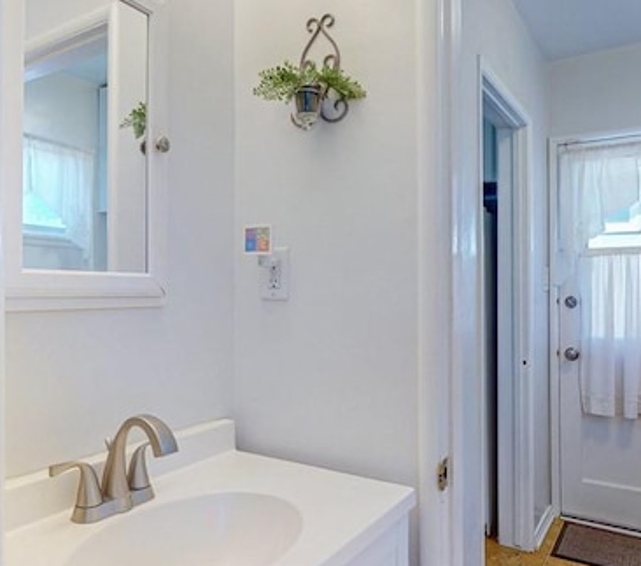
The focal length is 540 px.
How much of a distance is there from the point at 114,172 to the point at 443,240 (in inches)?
27.6

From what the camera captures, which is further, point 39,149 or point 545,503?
point 545,503

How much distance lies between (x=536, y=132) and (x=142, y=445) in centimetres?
243

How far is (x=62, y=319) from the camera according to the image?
1.04 m

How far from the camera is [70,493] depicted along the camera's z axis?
1.01 m

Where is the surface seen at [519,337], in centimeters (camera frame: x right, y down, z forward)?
(94, 26, 253)

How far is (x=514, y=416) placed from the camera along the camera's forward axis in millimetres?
2516

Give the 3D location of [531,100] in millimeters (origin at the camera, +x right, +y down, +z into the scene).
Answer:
(1041, -895, 2634)

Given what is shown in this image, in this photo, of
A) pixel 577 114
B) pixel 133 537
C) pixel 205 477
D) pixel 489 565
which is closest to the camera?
pixel 133 537

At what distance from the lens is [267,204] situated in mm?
1367

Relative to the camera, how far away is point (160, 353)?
1.23 m

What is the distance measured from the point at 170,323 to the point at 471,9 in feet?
4.84

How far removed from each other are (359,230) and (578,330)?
85.1 inches

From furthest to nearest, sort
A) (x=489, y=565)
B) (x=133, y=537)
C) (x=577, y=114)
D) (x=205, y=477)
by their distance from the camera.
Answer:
(x=577, y=114) > (x=489, y=565) > (x=205, y=477) > (x=133, y=537)

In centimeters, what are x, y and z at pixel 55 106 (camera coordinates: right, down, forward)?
(-51, -34, 106)

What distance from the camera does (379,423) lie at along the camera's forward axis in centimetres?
118

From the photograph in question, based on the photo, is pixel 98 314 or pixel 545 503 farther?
pixel 545 503

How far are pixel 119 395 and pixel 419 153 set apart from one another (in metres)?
0.80

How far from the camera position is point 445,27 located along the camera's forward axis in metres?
1.15

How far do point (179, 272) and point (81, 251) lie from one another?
235mm

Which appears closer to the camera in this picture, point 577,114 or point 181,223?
point 181,223

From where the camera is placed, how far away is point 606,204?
2.82 m

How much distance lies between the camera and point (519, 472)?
2.52 meters
